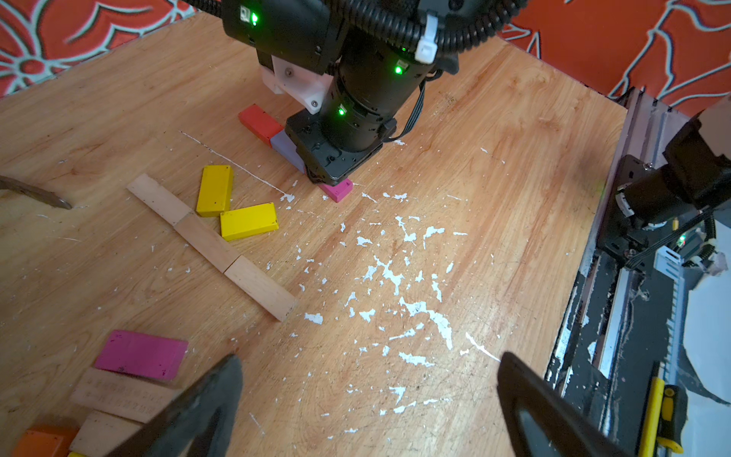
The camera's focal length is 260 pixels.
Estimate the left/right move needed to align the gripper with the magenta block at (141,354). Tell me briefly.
Measured left/right from the fingertips, the magenta block at (141,354) sits 201 mm to the left.
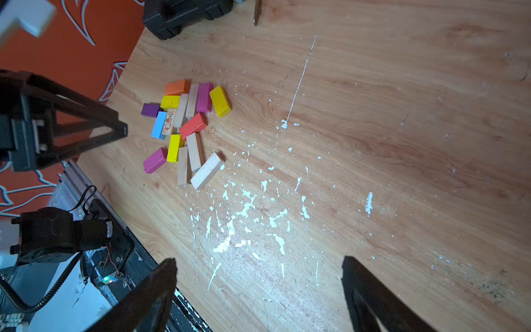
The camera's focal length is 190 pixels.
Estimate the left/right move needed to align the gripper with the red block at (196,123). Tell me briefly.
Measured left/right from the fingertips, the red block at (196,123) sits 139 mm to the left.
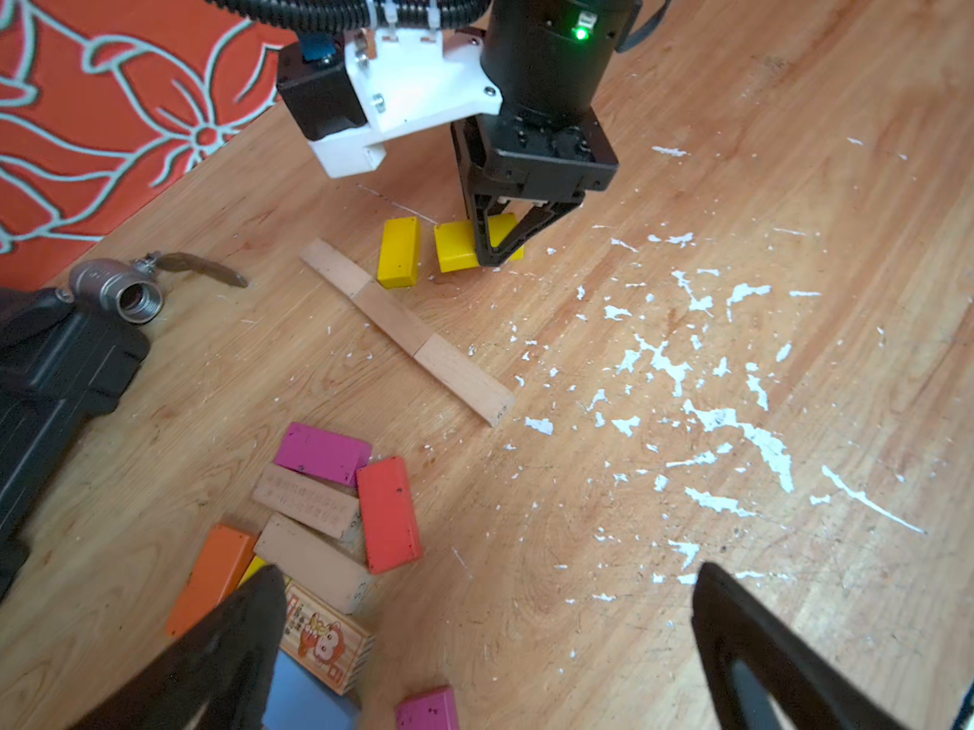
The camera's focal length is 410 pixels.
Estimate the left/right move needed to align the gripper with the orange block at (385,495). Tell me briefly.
Measured left/right from the fingertips, the orange block at (385,495) sits 65 mm to the left.
